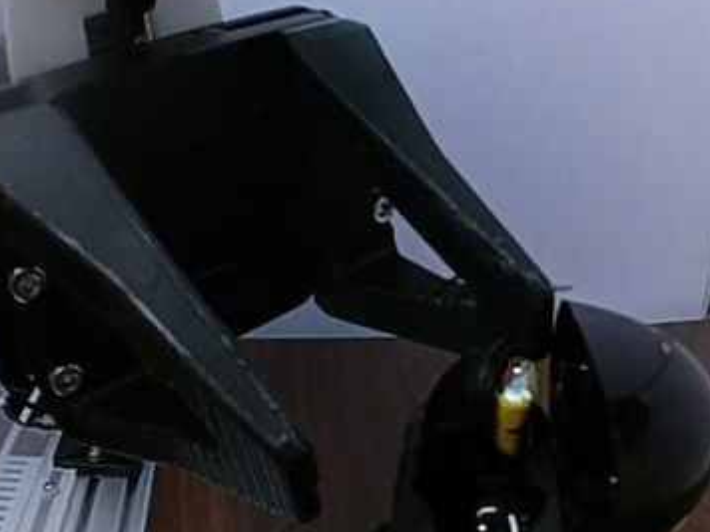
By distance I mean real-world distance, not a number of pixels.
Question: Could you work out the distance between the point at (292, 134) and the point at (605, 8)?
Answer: About 70.8cm

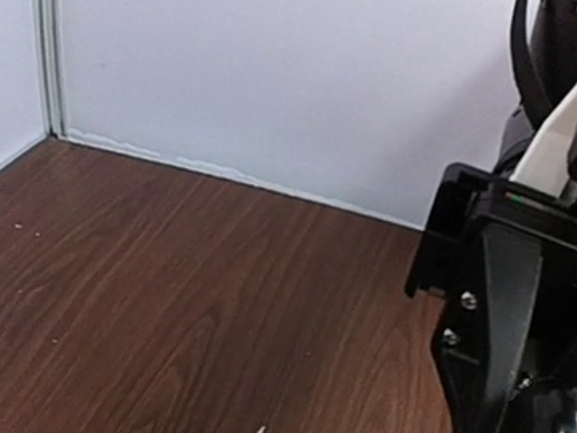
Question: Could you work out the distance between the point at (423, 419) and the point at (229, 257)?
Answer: About 28.6cm

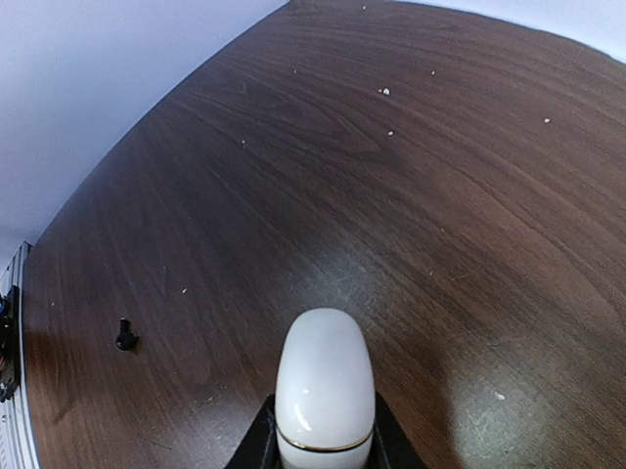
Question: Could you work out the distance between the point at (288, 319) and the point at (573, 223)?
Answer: About 18.5cm

